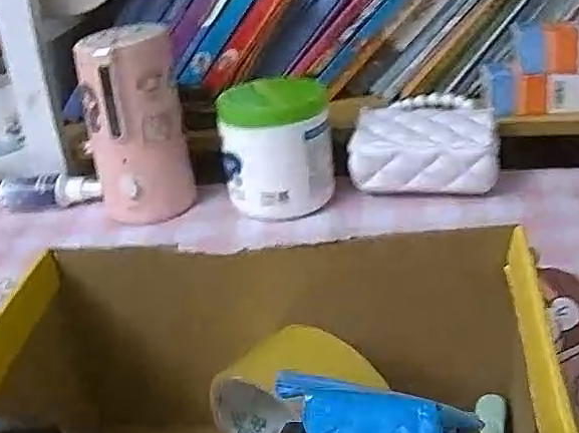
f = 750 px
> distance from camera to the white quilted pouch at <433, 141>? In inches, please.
~24.3in.
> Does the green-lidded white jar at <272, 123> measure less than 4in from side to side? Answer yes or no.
Yes.
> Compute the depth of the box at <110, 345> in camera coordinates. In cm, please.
~38.2cm.
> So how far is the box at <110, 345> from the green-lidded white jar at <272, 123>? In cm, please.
~26.3cm.
